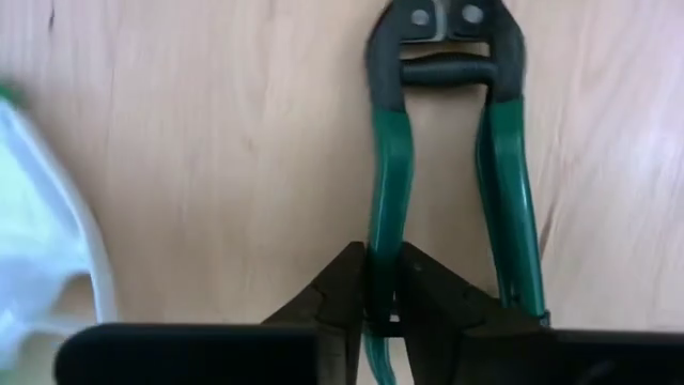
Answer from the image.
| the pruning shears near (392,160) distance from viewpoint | 95 millimeters. |
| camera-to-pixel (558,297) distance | 120 millimeters. |
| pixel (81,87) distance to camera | 106 millimeters. |
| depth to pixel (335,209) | 113 millimeters. |
